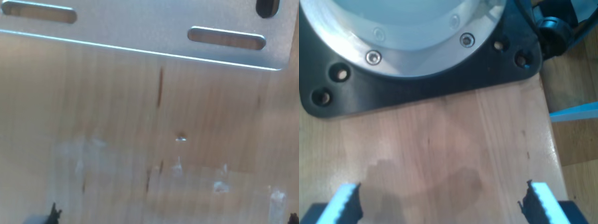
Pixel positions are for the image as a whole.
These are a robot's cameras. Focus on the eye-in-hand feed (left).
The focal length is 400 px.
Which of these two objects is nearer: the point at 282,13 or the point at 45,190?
the point at 282,13

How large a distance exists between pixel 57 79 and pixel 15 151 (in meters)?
0.04

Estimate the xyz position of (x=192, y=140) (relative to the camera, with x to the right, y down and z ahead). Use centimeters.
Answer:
(1.8, 1.2, 17.1)

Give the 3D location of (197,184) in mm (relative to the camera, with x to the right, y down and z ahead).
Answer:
(21, 31, 173)

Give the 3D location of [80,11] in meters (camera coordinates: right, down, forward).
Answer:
(-0.028, -0.040, 0.167)

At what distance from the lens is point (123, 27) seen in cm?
16.5

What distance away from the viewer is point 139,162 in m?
0.17

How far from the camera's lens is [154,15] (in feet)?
0.54

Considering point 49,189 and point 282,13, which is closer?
point 282,13

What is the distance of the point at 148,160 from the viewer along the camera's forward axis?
17.4cm

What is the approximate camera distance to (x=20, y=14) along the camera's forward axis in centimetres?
17.1

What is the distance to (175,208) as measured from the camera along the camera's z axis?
17.5 cm

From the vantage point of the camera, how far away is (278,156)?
0.17m

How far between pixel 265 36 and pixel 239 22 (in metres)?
0.01

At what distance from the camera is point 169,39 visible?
0.16 m

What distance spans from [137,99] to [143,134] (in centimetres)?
1.5

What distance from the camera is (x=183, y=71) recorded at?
0.555 feet

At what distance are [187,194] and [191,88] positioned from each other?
0.151ft

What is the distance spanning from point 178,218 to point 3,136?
0.274 feet

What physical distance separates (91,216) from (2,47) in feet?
0.27
